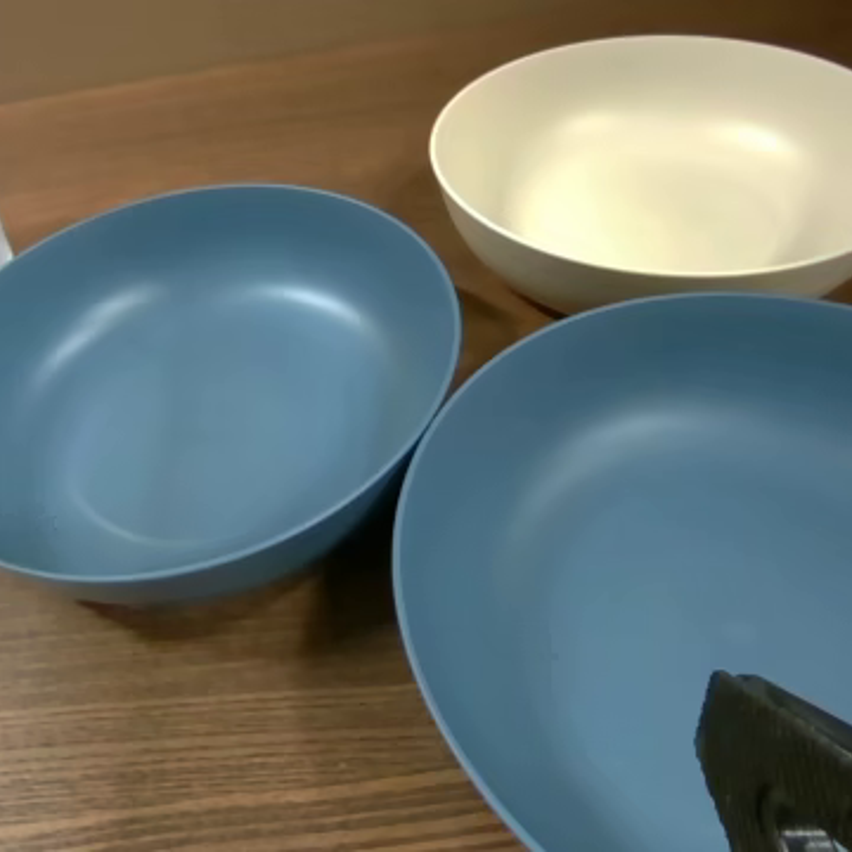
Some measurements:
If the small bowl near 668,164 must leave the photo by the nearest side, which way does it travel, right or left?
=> right
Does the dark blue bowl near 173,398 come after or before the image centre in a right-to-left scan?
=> after
